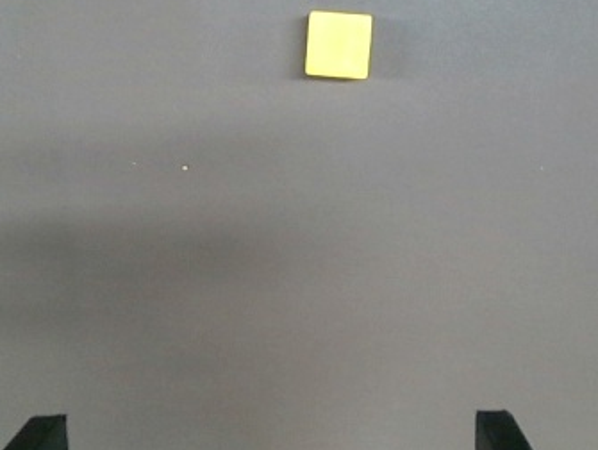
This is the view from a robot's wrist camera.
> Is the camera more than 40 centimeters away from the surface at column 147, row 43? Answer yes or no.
yes
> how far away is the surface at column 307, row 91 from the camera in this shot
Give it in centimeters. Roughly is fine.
Estimated at 59 centimeters.
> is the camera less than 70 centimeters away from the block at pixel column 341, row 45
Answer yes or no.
yes
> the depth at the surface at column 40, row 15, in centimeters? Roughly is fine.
Maybe 58 centimeters.
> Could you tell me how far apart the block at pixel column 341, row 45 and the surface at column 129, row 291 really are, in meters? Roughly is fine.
Approximately 0.29 meters.
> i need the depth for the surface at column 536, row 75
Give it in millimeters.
I'd say 577 millimeters.
